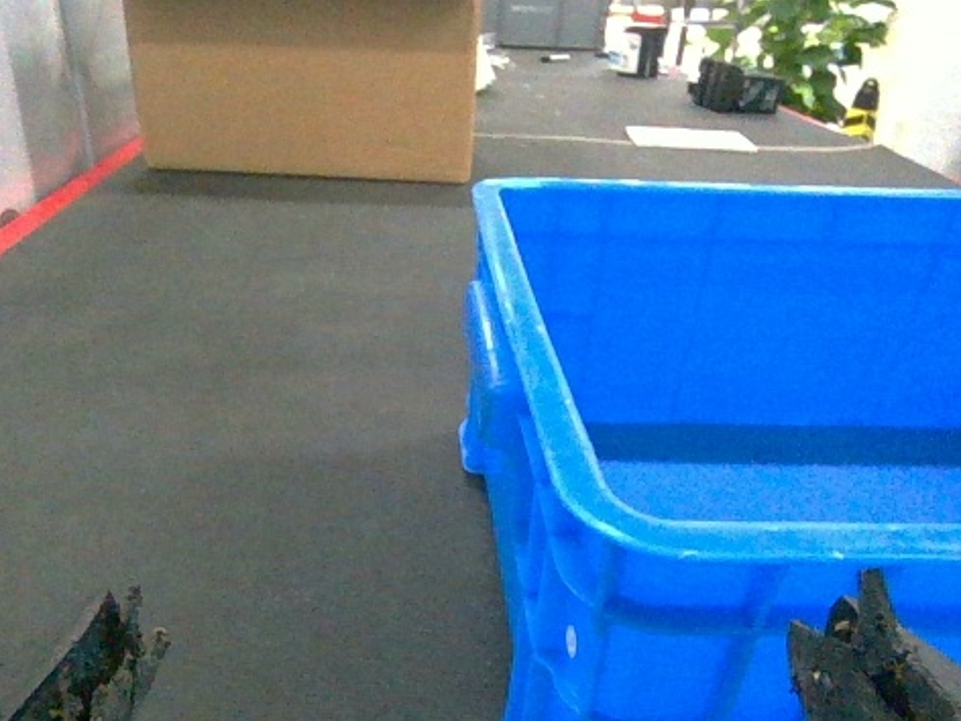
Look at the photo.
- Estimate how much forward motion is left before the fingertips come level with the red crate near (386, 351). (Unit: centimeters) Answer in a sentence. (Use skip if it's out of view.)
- skip
